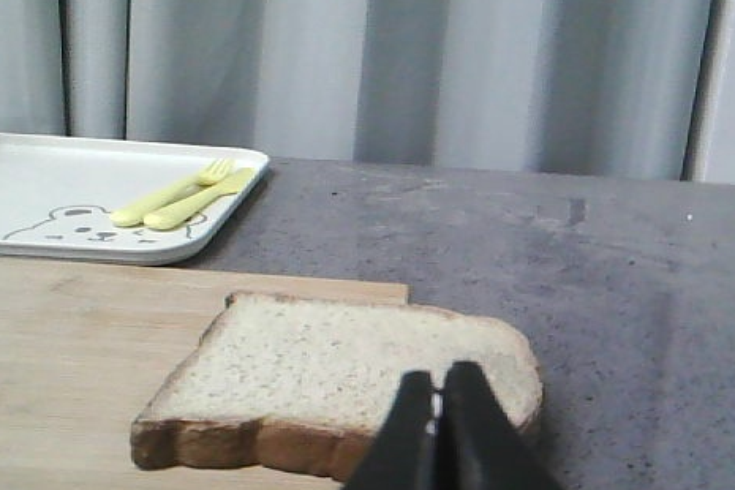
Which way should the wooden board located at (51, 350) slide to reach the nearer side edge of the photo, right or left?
left
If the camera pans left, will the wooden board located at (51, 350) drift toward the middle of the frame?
yes
